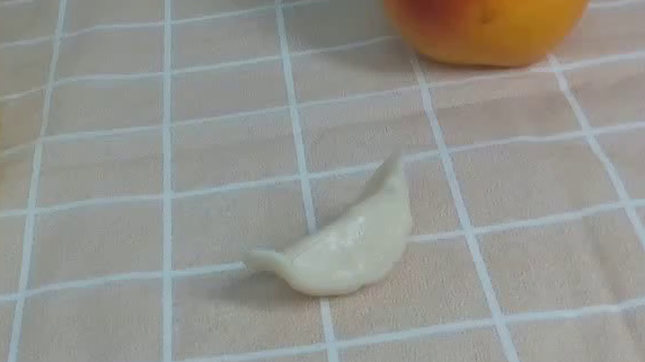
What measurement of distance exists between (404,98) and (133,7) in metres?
0.144

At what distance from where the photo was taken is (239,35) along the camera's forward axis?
43.3 centimetres

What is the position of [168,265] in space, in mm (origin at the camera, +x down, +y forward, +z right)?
(27, 327, -50)

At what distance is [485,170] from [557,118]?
1.45 inches

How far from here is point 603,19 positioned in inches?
16.33

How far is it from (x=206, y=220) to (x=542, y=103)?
5.01 inches

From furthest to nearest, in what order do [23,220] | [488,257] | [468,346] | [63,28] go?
[63,28]
[23,220]
[488,257]
[468,346]

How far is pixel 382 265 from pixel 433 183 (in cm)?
4.6

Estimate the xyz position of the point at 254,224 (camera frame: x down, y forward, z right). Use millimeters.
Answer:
(15, 339, -23)

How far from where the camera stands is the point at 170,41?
435 millimetres

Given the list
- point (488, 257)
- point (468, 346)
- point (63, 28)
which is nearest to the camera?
point (468, 346)

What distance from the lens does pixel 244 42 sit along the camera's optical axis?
42.9 cm

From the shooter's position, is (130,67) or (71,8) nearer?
(130,67)

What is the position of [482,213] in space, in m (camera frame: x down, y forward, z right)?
(0.011, 0.334, 0.051)

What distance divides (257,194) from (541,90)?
0.365 ft

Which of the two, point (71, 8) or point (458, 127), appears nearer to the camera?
point (458, 127)

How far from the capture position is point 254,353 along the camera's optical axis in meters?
0.294

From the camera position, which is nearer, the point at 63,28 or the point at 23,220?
the point at 23,220

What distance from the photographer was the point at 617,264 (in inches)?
12.26

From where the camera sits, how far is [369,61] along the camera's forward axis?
1.339ft

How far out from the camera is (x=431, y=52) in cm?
39.0

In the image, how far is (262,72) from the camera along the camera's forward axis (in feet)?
1.343

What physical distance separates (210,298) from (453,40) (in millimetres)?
135
